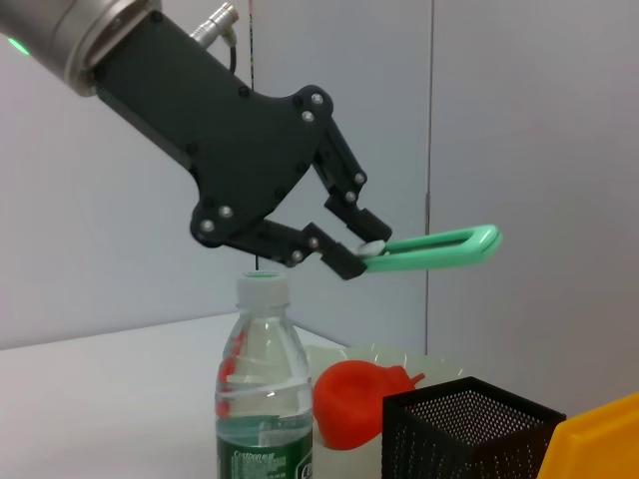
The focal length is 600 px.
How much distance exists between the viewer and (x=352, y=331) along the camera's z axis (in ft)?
2.610

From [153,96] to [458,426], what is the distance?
0.267m

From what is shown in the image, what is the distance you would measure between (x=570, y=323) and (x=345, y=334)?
343mm

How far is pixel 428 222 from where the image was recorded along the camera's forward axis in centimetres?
65.8

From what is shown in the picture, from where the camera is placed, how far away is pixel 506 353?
587mm

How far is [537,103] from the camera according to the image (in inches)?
20.84

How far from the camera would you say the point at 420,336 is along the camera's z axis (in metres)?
0.686

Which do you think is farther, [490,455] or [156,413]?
[156,413]

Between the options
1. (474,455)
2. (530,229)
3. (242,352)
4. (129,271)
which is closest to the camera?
(474,455)

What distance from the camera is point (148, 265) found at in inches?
35.71

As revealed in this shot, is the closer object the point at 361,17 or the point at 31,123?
the point at 361,17

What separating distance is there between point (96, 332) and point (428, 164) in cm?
54.4

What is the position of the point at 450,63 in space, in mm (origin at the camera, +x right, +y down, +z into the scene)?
(125, -178, 609)

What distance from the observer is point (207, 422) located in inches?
22.74

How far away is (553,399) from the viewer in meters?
0.548

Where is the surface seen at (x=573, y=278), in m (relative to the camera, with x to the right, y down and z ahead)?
(0.210, 0.032, 0.518)

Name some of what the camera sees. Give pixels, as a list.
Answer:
- green art knife [431,246]
- black mesh pen holder [468,428]

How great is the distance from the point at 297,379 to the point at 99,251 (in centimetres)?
59.4
